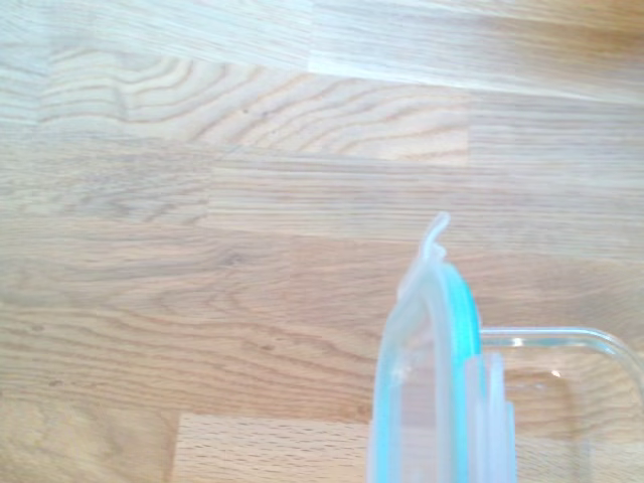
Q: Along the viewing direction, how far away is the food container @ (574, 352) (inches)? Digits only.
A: 13.6
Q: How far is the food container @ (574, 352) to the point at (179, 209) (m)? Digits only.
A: 0.238
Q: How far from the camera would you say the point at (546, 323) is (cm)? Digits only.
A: 34.7
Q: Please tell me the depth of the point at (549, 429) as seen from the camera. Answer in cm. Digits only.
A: 33.5
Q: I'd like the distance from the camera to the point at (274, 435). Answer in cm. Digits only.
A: 32.1
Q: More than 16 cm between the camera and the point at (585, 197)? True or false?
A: True.
